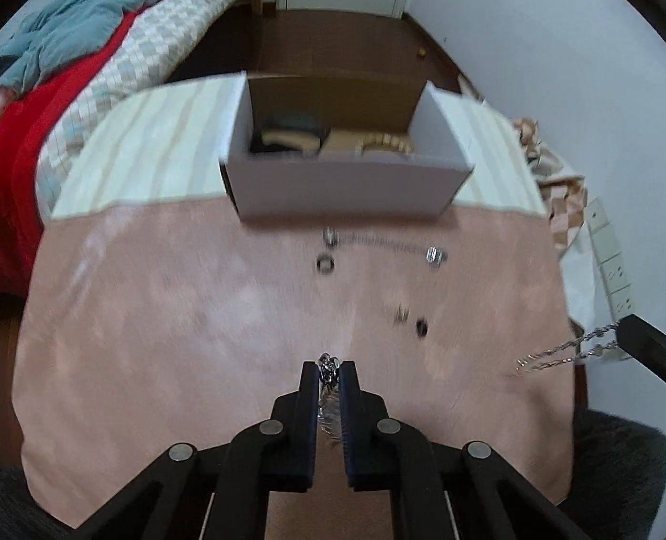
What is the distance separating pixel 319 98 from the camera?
25.0cm

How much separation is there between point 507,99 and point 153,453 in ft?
4.507

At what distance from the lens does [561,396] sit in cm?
19.9

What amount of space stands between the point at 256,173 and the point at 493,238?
221mm

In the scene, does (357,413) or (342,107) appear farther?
(342,107)

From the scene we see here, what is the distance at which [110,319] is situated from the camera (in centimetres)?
18.5

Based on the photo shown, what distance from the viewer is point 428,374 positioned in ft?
0.651

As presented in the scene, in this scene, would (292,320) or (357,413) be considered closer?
(357,413)

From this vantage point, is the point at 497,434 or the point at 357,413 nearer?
the point at 357,413

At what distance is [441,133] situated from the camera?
22.7cm

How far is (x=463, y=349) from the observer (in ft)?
0.685

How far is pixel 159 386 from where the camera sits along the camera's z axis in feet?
0.563

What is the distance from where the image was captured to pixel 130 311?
0.190 metres

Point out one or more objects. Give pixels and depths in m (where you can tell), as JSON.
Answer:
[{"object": "cloth", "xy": [181, 351], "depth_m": 0.185}, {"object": "thin necklace", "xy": [559, 354]}, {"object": "box", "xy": [348, 189], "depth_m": 0.212}]

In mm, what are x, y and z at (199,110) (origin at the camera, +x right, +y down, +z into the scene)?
(-157, -195, 287)

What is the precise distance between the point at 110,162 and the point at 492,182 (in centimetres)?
43.4

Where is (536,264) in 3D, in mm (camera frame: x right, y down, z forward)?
(212, -10, 252)

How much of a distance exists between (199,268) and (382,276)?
14.3cm
